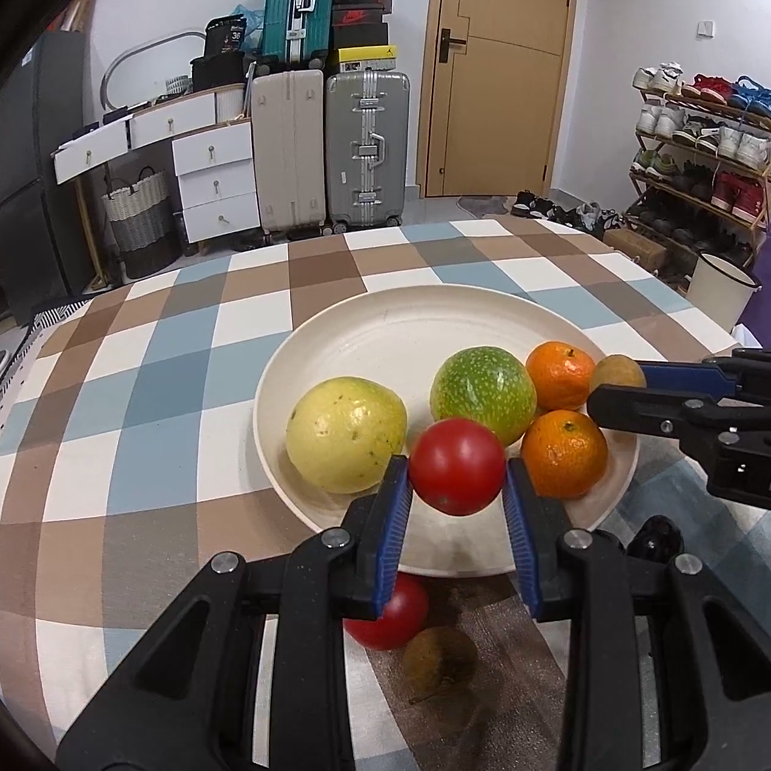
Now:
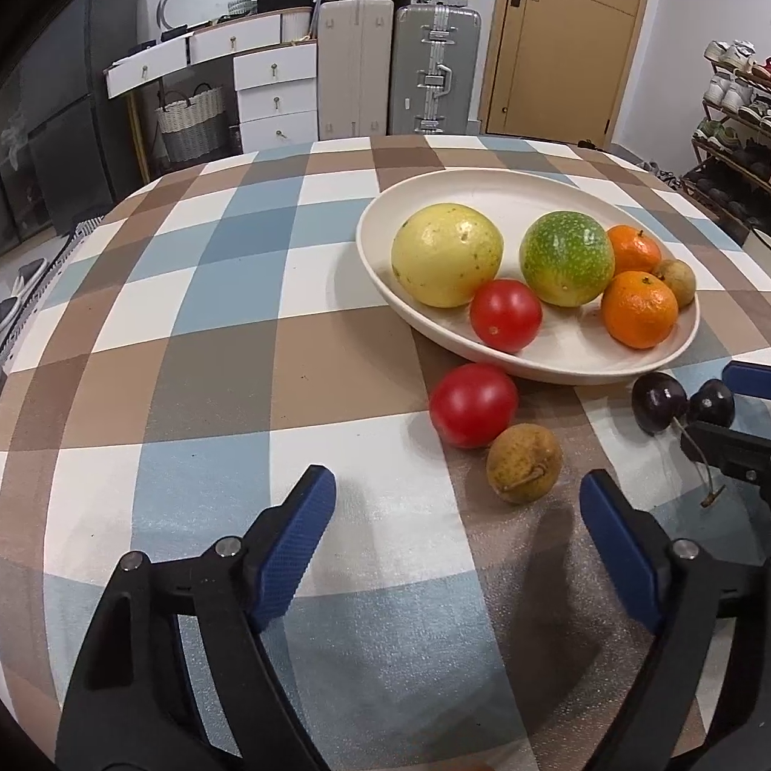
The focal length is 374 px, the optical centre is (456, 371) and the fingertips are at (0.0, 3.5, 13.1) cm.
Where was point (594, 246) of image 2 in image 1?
[510, 385]
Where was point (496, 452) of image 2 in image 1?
[408, 659]
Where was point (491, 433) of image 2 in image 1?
[401, 639]
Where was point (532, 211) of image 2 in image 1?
[449, 329]
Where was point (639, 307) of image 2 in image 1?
[561, 459]
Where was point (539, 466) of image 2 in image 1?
[447, 679]
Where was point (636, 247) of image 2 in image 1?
[566, 370]
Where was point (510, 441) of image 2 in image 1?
[418, 652]
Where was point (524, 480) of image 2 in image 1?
[433, 691]
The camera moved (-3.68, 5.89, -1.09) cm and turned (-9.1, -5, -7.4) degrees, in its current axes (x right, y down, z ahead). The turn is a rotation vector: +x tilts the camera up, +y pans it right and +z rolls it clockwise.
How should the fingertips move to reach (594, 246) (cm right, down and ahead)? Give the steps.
Same point in image 1: (510, 385)
Lens distortion: too large to triangulate
Depth by eye ≈ 18.6 cm
Right of the camera ≈ 7.5 cm
Down from the camera ≈ -6.8 cm
From the fingertips = (right, down, depth) − fingertips = (7.5, -6.8, 18.6) − (0.0, 3.5, 13.1) = (7.5, -10.3, 5.5) cm
Between the fingers? no
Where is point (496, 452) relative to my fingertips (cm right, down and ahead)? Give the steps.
Same point in image 1: (408, 659)
Lens distortion: too large to triangulate
Depth by eye ≈ 13.9 cm
Right of the camera = (x − centre x) × depth ÷ focal length = (496 − 456) × 13.9 ÷ 374 = 1.5 cm
Down from the camera = (y − centre y) × depth ÷ focal length = (452 − 371) × 13.9 ÷ 374 = 3.0 cm
From the fingertips = (right, down, depth) − fingertips = (1.5, 3.0, 13.9) − (0.0, 3.5, 13.1) = (1.5, -0.5, 0.8) cm
Between the fingers? maybe
